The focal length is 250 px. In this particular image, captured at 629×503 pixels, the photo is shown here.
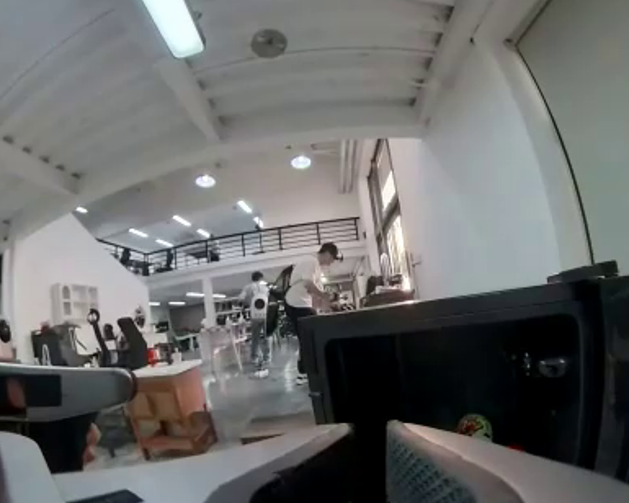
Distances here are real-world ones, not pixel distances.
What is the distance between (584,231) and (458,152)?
1.239 meters

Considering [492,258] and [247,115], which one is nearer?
[492,258]

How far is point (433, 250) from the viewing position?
2.543m

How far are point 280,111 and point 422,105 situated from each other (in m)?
1.419

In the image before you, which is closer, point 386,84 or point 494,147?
point 494,147

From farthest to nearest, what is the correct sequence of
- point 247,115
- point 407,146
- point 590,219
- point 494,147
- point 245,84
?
point 407,146
point 247,115
point 245,84
point 494,147
point 590,219

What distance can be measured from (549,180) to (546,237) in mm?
317

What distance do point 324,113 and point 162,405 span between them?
3108mm

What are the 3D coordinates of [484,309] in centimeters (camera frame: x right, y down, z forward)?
(19.4, 6.2, 23.5)

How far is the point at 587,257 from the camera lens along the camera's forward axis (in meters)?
0.824

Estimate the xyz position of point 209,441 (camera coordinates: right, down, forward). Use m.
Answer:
(-1.115, 1.771, 1.943)

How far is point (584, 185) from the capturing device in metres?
0.860

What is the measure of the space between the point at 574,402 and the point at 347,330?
318 mm

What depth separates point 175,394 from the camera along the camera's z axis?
178.2cm

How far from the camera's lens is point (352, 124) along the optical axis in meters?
2.430

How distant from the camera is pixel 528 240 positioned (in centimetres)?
110.9

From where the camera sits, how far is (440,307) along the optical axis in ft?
0.861

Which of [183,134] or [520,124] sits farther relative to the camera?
[183,134]

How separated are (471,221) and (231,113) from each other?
96.20 inches

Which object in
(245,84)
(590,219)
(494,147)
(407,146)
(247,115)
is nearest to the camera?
(590,219)

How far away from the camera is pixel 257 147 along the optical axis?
8.299 feet

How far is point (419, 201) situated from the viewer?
9.420 ft

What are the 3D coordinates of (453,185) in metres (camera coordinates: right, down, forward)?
(1.206, -0.638, 1.995)
